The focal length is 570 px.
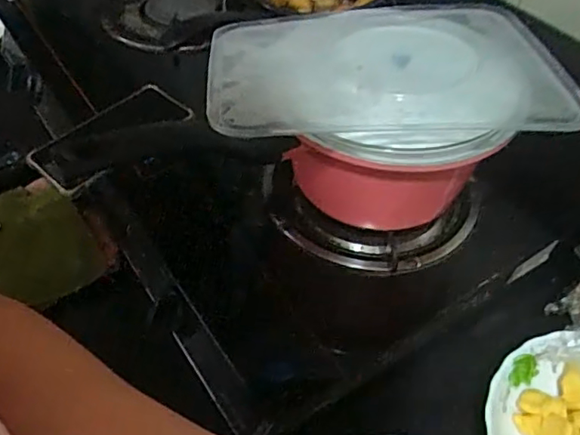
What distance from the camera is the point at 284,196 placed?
0.501 metres

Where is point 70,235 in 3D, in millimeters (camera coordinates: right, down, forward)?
(-231, 19, 593)

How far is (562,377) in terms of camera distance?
0.487 meters

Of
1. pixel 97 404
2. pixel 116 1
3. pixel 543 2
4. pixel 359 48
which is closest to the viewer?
pixel 97 404

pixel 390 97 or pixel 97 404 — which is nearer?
pixel 97 404

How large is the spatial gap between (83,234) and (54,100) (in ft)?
0.665

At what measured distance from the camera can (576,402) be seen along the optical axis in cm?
48.0

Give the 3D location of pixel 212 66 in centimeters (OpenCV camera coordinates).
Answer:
(-5.8, -11.4, 42.8)

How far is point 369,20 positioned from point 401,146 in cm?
15.7

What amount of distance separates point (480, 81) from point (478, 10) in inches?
4.88

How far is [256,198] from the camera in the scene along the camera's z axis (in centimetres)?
51.2

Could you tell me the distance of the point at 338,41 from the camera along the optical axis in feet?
1.461

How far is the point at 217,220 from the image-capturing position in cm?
53.9

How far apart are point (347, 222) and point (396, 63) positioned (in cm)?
13.5

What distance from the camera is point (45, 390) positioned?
257 mm

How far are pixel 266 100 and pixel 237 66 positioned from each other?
6.2cm

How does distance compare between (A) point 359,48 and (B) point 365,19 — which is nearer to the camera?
(A) point 359,48

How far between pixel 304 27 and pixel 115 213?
0.848 feet

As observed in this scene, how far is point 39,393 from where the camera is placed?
0.832 ft

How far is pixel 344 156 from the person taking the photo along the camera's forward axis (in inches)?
15.42

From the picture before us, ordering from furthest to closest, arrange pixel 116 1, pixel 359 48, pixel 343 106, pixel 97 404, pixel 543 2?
pixel 116 1, pixel 543 2, pixel 359 48, pixel 343 106, pixel 97 404

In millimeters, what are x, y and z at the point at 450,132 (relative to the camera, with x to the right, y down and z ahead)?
(107, -57, 383)

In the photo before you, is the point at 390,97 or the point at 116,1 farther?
the point at 116,1
